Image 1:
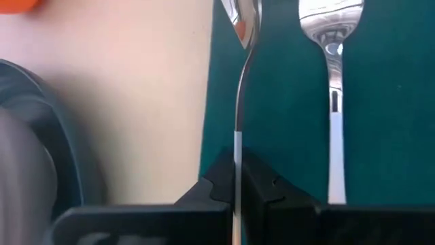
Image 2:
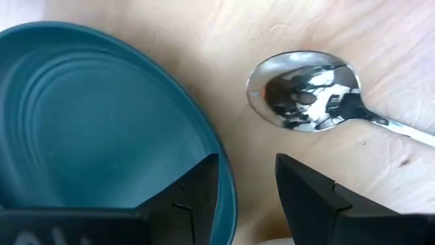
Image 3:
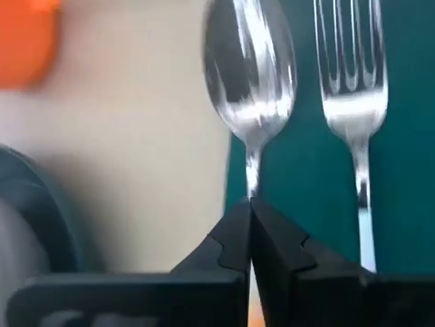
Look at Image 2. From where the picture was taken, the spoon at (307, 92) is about 104 mm away.
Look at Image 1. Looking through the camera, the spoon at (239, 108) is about 110 mm away.
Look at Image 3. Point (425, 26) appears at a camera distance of 108 mm.
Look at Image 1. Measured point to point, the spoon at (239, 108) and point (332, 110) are 41 mm apart.
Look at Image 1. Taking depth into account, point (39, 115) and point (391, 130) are 209 mm apart.
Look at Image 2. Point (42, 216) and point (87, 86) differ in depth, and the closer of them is point (42, 216).
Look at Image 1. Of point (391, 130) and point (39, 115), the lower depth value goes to point (391, 130).
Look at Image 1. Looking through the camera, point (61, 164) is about 150 mm away.
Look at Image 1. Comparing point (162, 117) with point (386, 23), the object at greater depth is point (162, 117).
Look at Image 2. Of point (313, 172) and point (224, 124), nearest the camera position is point (313, 172).
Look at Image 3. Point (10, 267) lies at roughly 152 mm from the camera.
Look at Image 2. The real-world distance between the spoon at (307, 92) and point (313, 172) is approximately 42 mm.
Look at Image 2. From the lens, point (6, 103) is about 151 mm away.
